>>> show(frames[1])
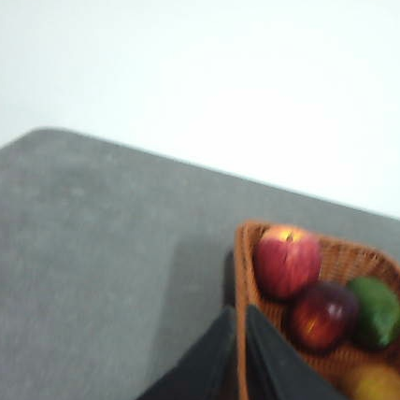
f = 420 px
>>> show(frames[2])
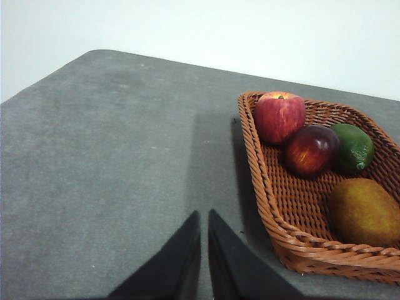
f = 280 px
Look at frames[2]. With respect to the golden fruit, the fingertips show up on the left side of the frame.
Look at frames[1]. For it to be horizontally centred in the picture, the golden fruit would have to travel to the left.
